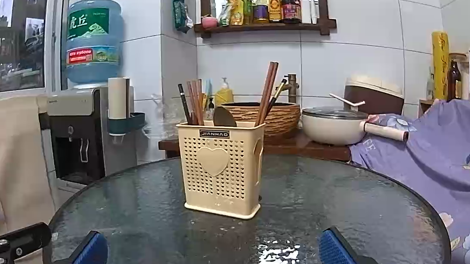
the cream utensil holder at <222, 173>, width
(A) 9 inches
(B) 5 inches
(B) 5 inches
Which is closest to the camera between the blue jug at <93, 41> and the cream utensil holder at <222, 173>?
(A) the cream utensil holder
(B) the blue jug
(A) the cream utensil holder
Estimate the real-world distance between the cream utensil holder at <222, 173> and the spoon at <223, 117>.
(A) 2 inches
(B) 4 inches
(B) 4 inches
